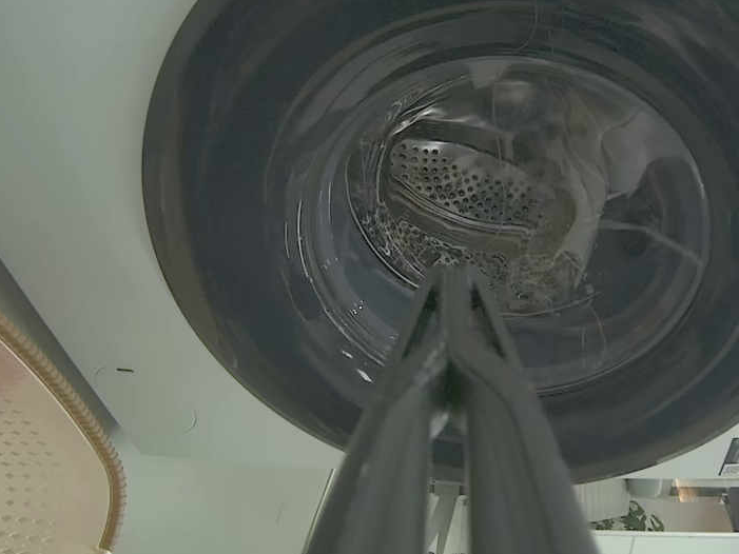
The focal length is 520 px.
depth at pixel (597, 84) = 0.31 meters
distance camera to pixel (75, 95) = 0.44 meters
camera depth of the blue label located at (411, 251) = Can't see any blue label
